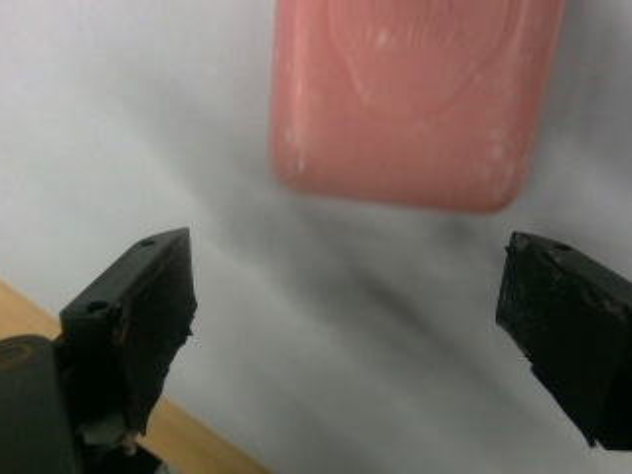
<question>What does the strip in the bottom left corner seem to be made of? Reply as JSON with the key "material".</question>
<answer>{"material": "wood"}</answer>
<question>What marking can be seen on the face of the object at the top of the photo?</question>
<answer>A faint curved outline</answer>
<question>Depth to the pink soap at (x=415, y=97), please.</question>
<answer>0.085 meters</answer>
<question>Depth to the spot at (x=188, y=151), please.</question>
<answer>0.122 meters</answer>
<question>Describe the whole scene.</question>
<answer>A pink, soap-like block with rounded corners lies on a pale surface, partly cut off by the top of the photo. Two black gripper fingers reach in from the left and right, with an open gap between them. A tan strip shows in the bottom left corner, and soft shadows cross the pale surface.</answer>
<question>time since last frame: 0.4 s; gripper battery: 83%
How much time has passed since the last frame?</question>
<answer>It has been 0.4 s since the last frame.</answer>
